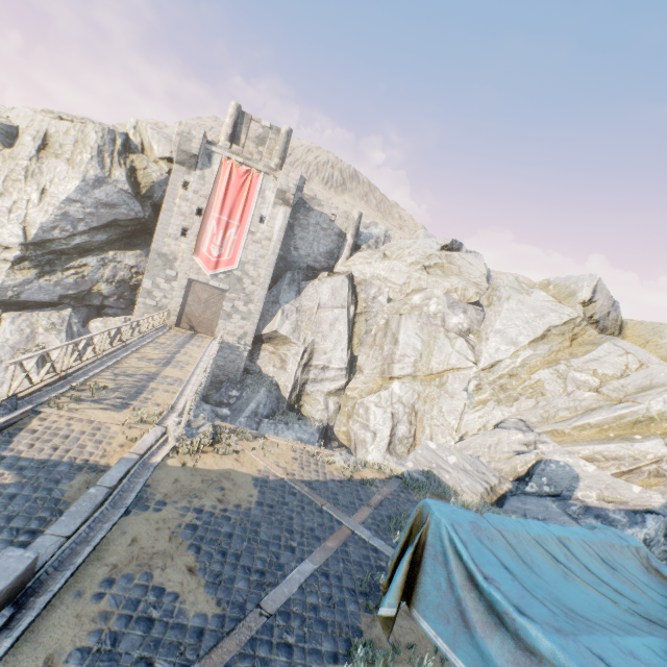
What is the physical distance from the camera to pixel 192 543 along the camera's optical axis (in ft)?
20.3

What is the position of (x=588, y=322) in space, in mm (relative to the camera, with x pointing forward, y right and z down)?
(21828, 16678, -716)

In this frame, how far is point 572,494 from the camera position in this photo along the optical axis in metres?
12.0

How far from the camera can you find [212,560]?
5969mm

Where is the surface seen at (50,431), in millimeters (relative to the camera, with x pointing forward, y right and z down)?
(8367, -7099, 2471)

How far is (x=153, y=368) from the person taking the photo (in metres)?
14.9

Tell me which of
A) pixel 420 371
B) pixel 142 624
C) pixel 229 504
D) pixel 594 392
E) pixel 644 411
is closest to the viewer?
pixel 142 624

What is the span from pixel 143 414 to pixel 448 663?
363 inches

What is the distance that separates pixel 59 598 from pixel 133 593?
2.97 feet

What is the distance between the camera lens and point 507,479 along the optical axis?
1327 cm

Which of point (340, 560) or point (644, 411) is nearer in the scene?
point (340, 560)

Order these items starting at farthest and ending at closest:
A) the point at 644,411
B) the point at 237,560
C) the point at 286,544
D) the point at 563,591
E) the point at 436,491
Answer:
the point at 644,411 → the point at 436,491 → the point at 286,544 → the point at 237,560 → the point at 563,591

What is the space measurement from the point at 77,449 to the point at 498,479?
13984mm

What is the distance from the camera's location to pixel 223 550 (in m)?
6.25

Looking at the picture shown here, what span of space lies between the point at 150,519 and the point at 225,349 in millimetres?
21767

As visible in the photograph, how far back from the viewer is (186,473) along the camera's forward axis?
8227 mm

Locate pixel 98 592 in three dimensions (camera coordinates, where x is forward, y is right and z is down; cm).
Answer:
(482, -340, 375)

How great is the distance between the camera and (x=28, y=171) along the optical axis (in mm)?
23422

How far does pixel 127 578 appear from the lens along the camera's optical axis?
5156 millimetres

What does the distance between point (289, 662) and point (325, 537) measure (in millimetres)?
2852

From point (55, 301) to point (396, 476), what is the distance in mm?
26391

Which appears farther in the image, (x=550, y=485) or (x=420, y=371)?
(x=420, y=371)

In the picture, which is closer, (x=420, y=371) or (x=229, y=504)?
(x=229, y=504)
